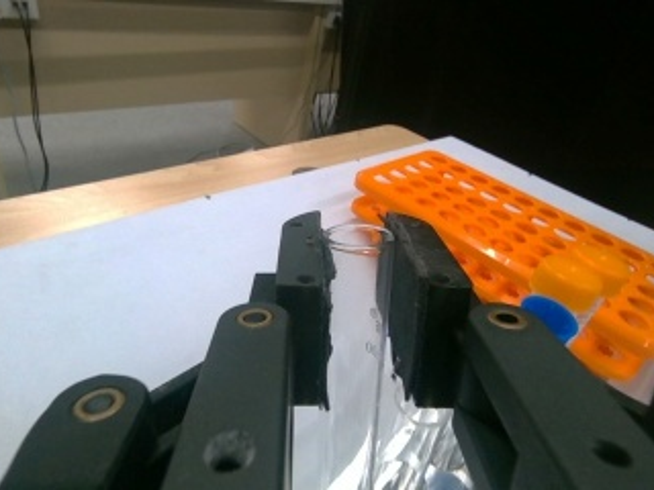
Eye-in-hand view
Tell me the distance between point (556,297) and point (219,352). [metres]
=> ~0.129 m.
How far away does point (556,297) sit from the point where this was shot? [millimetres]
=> ~154 mm.
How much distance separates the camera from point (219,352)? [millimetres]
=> ~65 mm.
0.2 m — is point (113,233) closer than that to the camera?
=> No.
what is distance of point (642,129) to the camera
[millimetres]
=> ~964 mm.
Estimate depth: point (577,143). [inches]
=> ~42.4 in.
